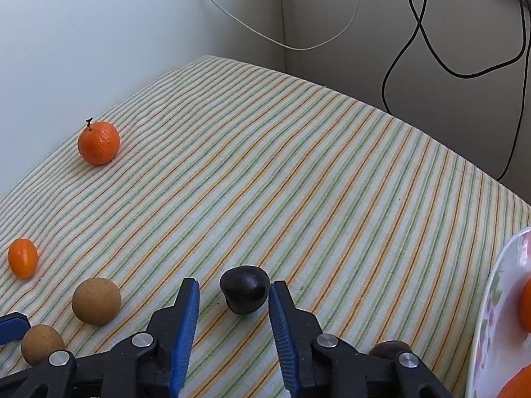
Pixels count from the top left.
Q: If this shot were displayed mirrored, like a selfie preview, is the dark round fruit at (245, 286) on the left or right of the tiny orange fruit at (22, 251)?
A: left
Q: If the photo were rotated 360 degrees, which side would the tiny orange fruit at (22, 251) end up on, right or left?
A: left
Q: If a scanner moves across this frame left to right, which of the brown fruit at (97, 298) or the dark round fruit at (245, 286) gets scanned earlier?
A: the brown fruit
